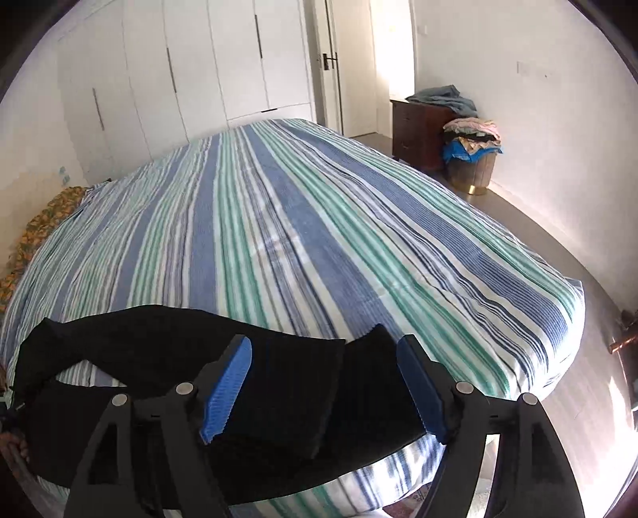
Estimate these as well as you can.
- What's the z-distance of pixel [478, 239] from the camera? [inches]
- 13.8 in.
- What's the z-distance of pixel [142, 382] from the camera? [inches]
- 9.2 in.
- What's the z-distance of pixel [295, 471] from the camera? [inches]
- 6.0 in.
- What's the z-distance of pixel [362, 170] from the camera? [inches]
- 22.7 in.
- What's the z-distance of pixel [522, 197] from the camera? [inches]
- 46.9 in.
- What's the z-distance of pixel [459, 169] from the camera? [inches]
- 54.8 in.
